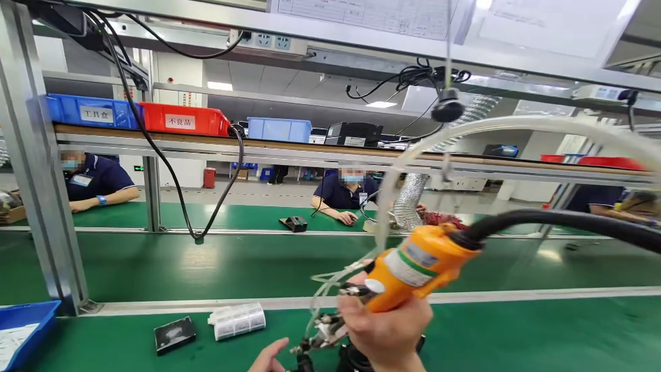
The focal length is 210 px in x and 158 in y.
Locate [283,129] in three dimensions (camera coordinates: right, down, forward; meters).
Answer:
(-0.096, -0.154, 0.426)

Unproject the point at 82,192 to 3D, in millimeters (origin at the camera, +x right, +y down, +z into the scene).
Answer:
(-1419, 48, 893)

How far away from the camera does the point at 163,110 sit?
30.3cm

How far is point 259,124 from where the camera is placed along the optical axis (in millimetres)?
421

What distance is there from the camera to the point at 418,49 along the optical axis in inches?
15.32

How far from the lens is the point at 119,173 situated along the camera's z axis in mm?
998

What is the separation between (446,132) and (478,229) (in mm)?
176

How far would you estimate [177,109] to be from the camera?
1.032ft

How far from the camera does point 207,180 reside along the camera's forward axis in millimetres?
3743

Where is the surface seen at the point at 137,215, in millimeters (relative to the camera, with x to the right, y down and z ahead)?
(-1190, 247, 1056)

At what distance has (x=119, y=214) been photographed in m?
0.962

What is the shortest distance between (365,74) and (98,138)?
2.050 ft

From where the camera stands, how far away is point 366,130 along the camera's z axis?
2.229 feet

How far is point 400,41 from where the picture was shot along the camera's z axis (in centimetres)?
37.4
